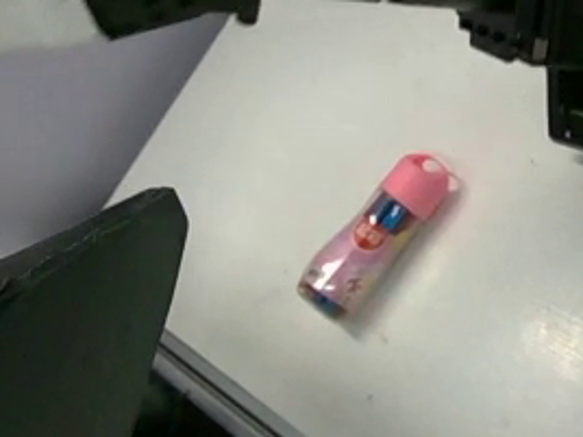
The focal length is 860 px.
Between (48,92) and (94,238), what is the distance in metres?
0.783

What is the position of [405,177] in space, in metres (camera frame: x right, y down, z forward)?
(0.081, -0.029, 0.603)

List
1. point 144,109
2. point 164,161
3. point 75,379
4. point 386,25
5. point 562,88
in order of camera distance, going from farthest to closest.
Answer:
point 144,109
point 164,161
point 386,25
point 562,88
point 75,379

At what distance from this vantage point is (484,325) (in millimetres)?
557

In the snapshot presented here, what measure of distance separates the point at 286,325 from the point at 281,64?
0.262 meters

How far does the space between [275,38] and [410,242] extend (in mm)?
301

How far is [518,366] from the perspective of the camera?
53.0cm

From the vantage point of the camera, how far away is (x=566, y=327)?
51.7 cm

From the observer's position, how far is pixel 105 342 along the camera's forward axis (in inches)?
5.06

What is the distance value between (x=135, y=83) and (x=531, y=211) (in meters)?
0.496

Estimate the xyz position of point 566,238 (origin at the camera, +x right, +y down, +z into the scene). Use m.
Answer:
(0.178, 0.014, 0.541)

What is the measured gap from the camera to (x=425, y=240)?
2.019 feet

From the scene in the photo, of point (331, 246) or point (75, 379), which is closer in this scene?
point (75, 379)

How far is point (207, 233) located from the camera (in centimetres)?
77.0

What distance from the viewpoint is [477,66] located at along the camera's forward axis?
65.0cm

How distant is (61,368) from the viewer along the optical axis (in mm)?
116

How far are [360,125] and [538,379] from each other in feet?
0.901

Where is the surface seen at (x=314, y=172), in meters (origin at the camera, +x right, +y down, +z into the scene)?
(0.020, -0.038, 0.718)

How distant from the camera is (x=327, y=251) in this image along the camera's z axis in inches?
24.30

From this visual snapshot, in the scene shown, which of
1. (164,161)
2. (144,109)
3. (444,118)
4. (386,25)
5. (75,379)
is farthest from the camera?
(144,109)

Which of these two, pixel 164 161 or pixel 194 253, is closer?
pixel 194 253

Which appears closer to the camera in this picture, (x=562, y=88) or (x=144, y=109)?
(x=562, y=88)
